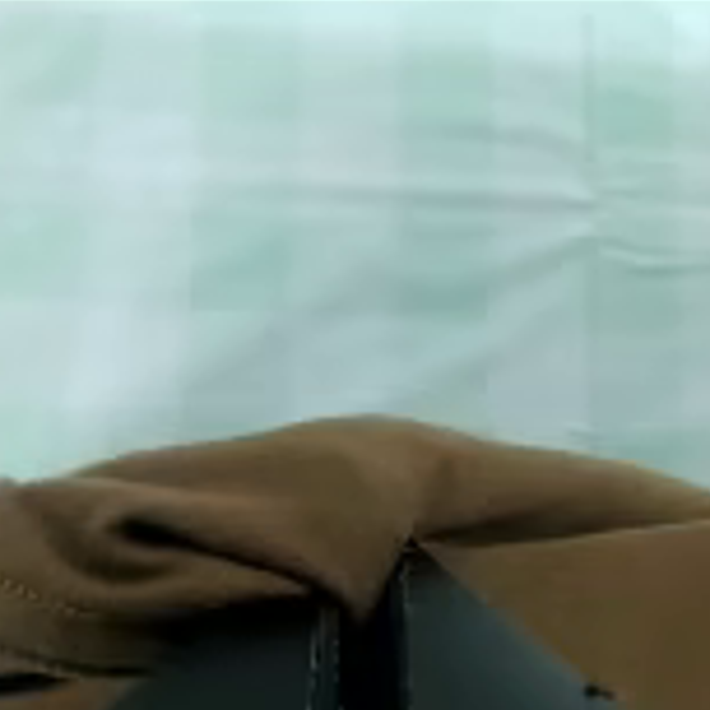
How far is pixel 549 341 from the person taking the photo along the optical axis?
0.435 m

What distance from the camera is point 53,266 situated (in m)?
0.415

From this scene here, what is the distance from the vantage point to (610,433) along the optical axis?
0.430 meters

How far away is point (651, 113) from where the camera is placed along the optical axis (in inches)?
18.25

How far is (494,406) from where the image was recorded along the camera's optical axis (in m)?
0.427

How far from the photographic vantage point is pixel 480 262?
0.438 meters

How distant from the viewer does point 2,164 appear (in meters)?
0.420

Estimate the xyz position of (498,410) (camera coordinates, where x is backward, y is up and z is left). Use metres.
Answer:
(-0.427, -0.021, -0.055)

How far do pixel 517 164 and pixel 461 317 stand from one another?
69mm

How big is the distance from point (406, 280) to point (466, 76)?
92mm

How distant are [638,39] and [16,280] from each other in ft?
0.888

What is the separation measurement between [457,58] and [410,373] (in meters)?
0.134

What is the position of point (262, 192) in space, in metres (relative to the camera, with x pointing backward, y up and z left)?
(-0.434, 0.063, 0.036)

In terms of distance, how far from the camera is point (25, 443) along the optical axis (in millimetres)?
401

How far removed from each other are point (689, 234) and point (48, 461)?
266mm

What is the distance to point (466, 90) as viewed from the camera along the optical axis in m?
0.456

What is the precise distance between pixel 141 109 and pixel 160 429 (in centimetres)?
12.4

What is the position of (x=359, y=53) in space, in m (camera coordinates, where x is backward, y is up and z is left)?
(-0.452, 0.121, -0.002)
